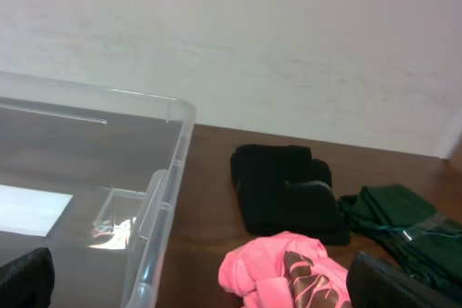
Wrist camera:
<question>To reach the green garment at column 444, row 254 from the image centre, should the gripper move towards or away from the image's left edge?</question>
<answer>away from</answer>
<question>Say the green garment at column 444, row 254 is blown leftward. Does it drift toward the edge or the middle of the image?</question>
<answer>the middle</answer>
